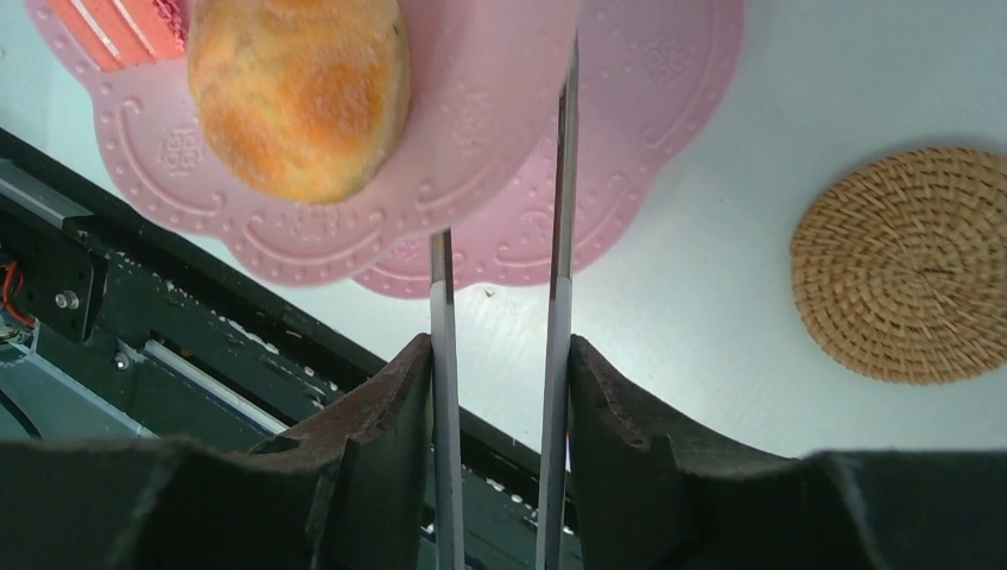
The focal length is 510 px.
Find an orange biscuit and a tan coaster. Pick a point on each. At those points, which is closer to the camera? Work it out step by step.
Orange biscuit: pixel (298, 62), depth ≈ 12.2 cm
Tan coaster: pixel (900, 238), depth ≈ 21.0 cm
Depths: 12.2 < 21.0
Closer to the camera: orange biscuit
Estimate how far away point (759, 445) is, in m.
0.251
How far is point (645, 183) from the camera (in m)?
0.227
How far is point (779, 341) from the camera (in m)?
0.236
